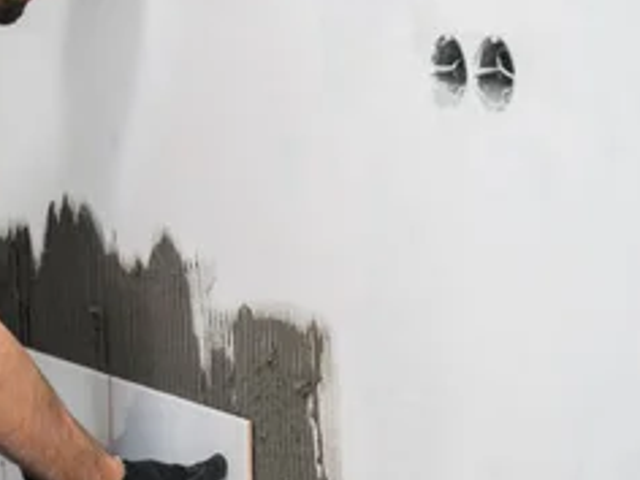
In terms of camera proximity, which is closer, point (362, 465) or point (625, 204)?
point (625, 204)

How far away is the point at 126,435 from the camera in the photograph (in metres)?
2.21

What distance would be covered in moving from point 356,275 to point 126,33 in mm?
577

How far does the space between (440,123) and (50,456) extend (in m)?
0.64

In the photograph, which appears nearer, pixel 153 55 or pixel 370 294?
pixel 370 294

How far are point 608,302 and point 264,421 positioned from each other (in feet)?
1.96

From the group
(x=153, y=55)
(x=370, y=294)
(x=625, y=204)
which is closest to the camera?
(x=625, y=204)

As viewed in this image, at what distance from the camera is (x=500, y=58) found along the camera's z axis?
1576mm

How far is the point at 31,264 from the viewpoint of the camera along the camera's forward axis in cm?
242

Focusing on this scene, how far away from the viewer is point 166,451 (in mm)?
2131

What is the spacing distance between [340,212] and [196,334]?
1.17 ft

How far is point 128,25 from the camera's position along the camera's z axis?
2.15 meters

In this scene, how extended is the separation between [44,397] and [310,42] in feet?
1.75

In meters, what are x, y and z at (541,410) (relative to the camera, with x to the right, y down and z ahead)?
(0.22, 0.17, 1.58)

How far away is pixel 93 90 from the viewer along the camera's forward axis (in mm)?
2241

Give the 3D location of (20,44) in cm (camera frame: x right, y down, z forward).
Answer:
(-46, -30, 238)

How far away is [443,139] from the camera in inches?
65.2

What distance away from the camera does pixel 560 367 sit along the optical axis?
1.55 m

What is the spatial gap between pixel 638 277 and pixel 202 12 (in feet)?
2.52

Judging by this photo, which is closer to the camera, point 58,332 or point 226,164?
point 226,164

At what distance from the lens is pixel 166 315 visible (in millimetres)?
2126

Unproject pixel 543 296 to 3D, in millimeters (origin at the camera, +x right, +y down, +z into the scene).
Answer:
(221, 57, 1558)

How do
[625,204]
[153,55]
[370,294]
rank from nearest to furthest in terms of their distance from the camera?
[625,204] → [370,294] → [153,55]
